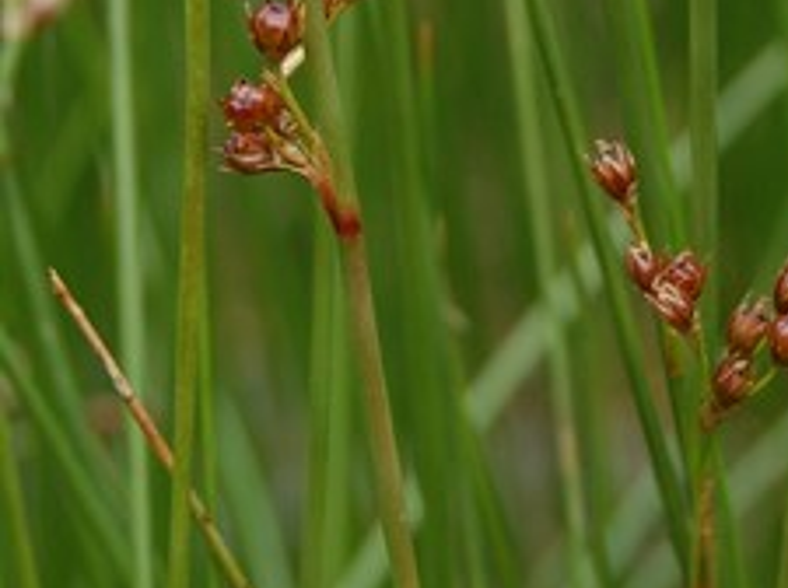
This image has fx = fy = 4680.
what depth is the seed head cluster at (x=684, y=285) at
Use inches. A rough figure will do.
roughly 15in
